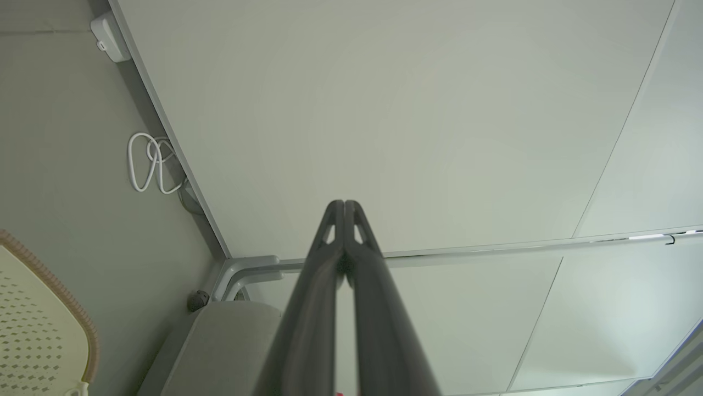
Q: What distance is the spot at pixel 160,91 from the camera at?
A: 63.3 centimetres
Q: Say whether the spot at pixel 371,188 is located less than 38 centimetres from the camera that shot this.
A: no
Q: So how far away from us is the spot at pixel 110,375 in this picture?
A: 52.3 centimetres
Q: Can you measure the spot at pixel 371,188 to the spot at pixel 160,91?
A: 58.9 centimetres
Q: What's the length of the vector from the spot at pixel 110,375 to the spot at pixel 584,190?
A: 127.8 centimetres
